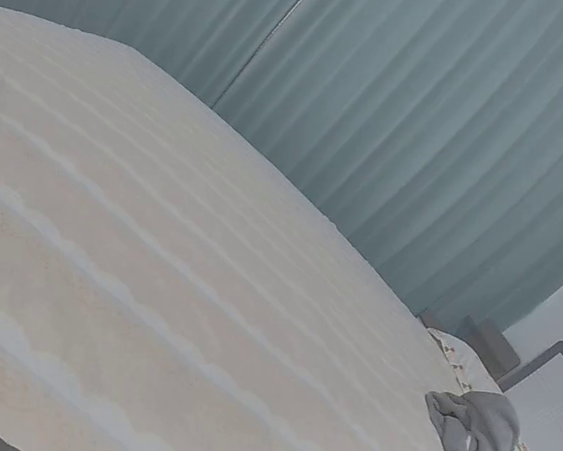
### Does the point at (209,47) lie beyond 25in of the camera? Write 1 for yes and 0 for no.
1

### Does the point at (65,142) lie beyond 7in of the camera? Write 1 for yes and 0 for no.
1

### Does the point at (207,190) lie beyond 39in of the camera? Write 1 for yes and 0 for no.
0

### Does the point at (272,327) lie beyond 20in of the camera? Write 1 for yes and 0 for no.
0

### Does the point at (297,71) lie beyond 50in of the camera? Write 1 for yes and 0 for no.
1

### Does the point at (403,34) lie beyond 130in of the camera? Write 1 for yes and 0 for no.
0

